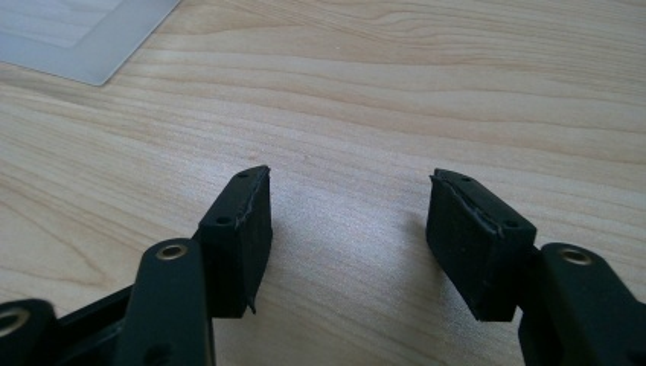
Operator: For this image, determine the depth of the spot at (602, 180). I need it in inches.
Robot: 4.7 in
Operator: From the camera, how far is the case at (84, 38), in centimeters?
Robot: 15.6 cm
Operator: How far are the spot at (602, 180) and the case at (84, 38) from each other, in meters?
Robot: 0.228 m
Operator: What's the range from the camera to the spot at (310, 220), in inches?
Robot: 4.4 in
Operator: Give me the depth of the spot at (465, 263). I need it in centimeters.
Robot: 7.5 cm
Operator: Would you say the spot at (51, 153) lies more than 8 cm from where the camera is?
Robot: yes
